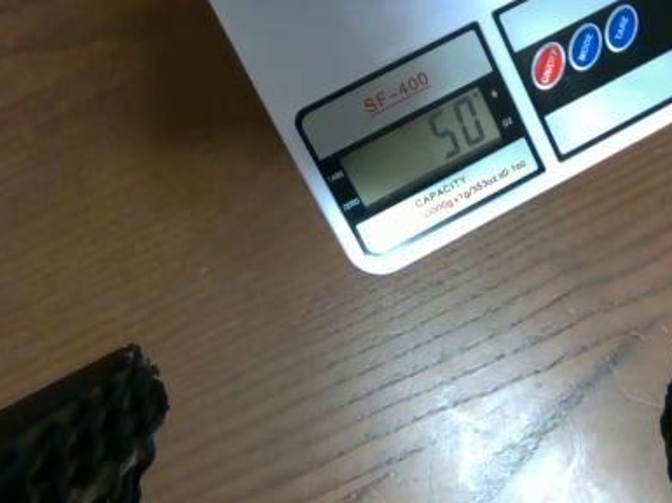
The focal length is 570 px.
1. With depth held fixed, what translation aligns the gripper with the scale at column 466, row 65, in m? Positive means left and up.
(-0.017, 0.027)
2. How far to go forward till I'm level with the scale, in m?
0.114
